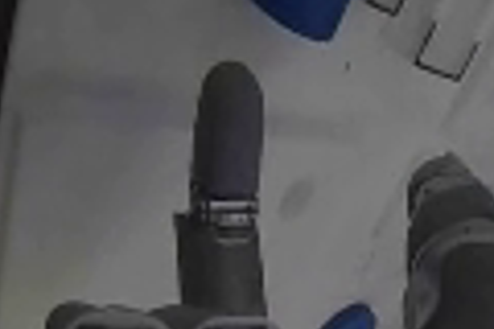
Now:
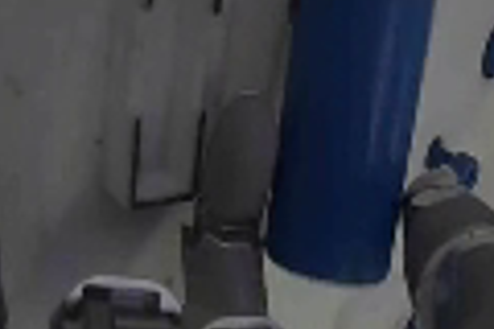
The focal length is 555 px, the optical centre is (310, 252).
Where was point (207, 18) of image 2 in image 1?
out of view
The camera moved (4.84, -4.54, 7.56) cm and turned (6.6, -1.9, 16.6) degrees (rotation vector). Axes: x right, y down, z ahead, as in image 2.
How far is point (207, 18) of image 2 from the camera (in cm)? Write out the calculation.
Match in image 1: out of view, so can't triangulate
Depth by eye ≈ 11.9 cm
